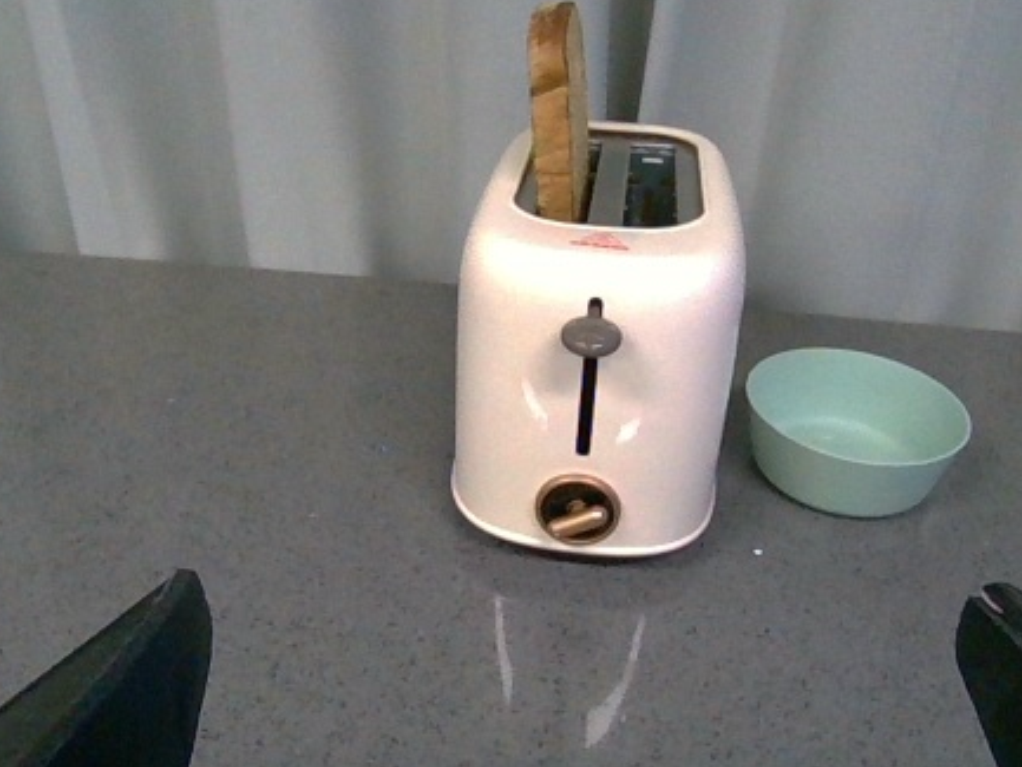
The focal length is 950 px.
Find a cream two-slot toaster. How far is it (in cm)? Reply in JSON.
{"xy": [600, 322], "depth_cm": 36.7}
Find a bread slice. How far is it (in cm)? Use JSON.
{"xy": [558, 69], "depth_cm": 41.2}
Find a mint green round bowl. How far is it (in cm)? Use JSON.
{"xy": [857, 433], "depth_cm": 56.1}
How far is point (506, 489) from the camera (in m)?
0.437
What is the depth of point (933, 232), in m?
0.668
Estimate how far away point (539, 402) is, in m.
0.407
